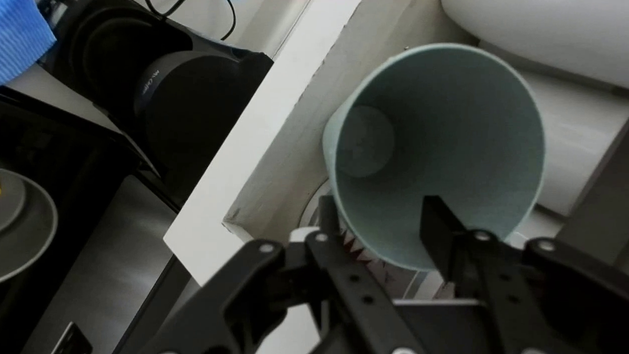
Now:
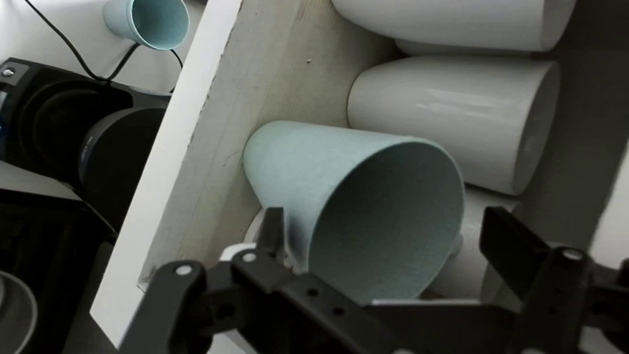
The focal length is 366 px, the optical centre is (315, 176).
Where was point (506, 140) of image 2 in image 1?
[582, 166]
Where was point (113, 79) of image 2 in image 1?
[169, 16]
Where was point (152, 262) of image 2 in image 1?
[237, 206]
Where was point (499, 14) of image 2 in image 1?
[615, 48]
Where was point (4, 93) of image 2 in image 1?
[64, 6]
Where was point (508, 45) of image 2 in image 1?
[609, 78]
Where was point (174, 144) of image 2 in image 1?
[279, 100]
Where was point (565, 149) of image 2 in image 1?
[613, 183]
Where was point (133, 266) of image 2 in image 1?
[219, 205]
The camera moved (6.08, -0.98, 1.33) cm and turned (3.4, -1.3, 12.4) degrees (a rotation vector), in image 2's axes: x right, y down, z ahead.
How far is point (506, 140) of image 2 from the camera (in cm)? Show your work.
Same point in image 1: (582, 166)
Lens distortion: small
With the camera's turn undone = (582, 166) rotated by (-3.4, 1.3, -12.4) degrees = (587, 129)
Parallax in x = 587 - 506 = 81 px
Pixels from centre = 587 - 315 = 272 px
Depth = (focal length × move right - pixels from centre × move ahead) / parallax = (366 × 6.08 - 272 × 1.33) / 81 = (2225.28 - 361.76) / 81 = 1863.52 / 81 = 23.0 cm
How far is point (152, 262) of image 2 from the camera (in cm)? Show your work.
Same point in image 1: (237, 206)
Lens distortion: small
With the camera's turn undone = (237, 206) rotated by (-3.4, 1.3, -12.4) degrees = (256, 243)
Parallax in x = 256 - 152 = 104 px
Pixels from centre = 256 - 315 = -59 px
Depth = (focal length × move right - pixels from centre × move ahead) / parallax = (366 × 6.08 - (-59) × 1.33) / 104 = (2225.28 - (-78.47)) / 104 = 2303.75 / 104 = 22.2 cm
